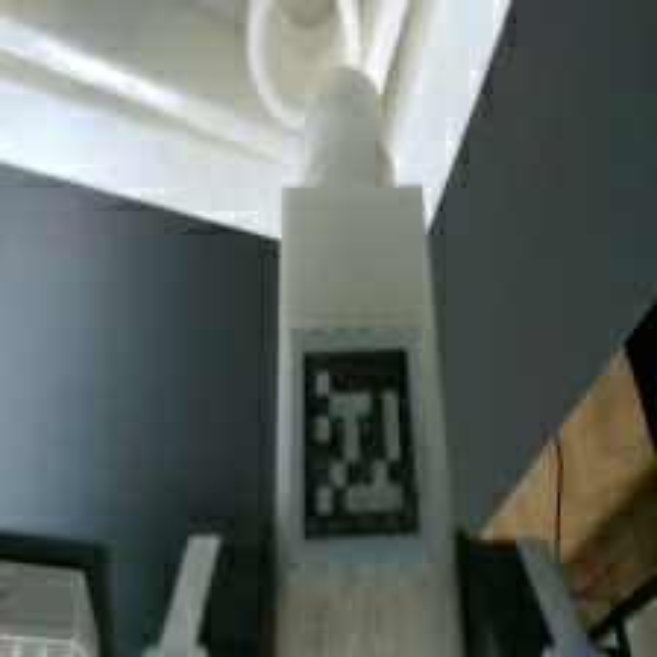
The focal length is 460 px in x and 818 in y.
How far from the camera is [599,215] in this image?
0.213 m

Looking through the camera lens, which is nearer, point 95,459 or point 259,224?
point 259,224

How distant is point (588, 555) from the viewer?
2.277 meters

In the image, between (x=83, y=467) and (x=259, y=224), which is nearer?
(x=259, y=224)

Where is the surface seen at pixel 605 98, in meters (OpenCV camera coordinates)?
(0.107, -0.050, 0.183)

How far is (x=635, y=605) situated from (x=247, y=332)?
264.4 centimetres

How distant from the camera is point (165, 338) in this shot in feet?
0.797

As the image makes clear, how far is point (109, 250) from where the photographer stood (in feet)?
0.696

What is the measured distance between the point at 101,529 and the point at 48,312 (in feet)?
0.484

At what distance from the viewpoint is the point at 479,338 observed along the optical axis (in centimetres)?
25.3

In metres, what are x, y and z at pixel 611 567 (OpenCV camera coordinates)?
(1.403, 0.693, 2.342)

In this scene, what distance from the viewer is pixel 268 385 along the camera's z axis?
26.6 centimetres

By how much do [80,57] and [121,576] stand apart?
317 mm

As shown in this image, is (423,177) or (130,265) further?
(130,265)

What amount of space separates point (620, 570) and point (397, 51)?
2.763 meters

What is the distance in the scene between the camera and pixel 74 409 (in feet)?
0.885

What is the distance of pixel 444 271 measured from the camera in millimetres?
226
